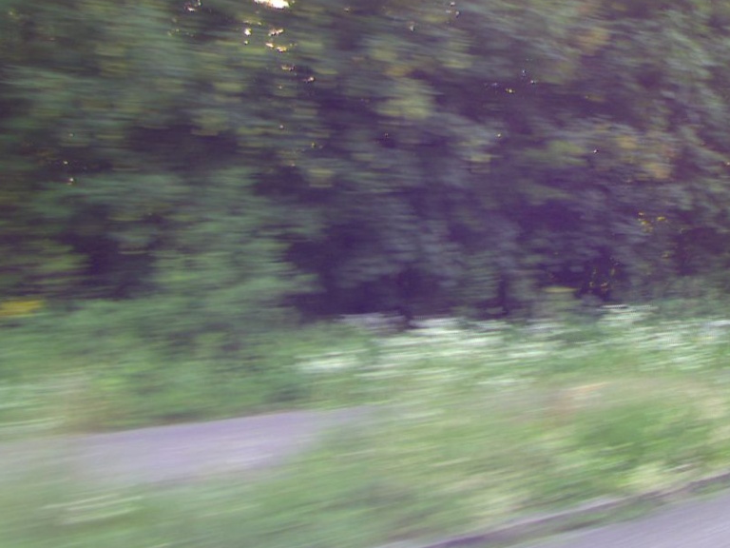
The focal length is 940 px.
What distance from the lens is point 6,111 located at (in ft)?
43.3

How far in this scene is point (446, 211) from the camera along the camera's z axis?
15506 millimetres

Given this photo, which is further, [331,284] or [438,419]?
[331,284]

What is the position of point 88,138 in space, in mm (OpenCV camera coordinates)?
(-3473, -1639, 12115)

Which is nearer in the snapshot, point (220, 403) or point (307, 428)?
point (307, 428)

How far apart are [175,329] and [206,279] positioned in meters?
0.66

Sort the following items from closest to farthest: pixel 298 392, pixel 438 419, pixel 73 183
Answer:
1. pixel 438 419
2. pixel 298 392
3. pixel 73 183

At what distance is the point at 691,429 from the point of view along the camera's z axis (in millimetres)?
7434

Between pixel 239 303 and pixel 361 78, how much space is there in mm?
3228

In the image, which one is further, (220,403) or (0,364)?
(220,403)

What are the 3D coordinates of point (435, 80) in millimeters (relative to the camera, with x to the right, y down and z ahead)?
(999, -2628, 13298)

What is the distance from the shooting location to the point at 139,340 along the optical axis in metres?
10.5

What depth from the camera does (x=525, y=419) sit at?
23.9 feet

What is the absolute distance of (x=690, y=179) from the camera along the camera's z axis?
1644 centimetres

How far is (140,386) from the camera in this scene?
9.90 metres

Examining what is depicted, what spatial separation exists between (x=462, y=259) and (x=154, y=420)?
6.35 metres

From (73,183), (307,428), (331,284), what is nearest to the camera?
(307,428)

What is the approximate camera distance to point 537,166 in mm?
14753

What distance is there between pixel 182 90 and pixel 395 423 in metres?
5.59

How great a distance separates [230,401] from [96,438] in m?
1.89

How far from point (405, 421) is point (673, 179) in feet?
35.2

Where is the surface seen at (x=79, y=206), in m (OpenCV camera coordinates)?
(-3.64, -0.82, 12.30)

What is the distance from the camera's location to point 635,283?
17172 mm
